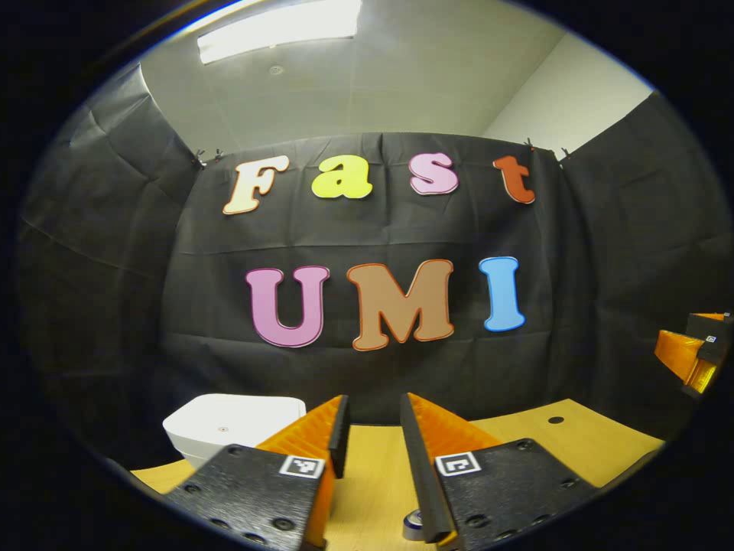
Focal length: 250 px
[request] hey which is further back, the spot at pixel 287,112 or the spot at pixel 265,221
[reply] spot at pixel 287,112
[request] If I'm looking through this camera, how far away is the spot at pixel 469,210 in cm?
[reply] 75.0
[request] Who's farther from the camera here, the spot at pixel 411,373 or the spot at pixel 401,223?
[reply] spot at pixel 401,223
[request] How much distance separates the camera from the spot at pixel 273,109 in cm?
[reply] 146.1
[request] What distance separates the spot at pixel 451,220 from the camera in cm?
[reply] 75.7
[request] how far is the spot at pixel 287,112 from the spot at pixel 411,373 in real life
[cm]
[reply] 224.5
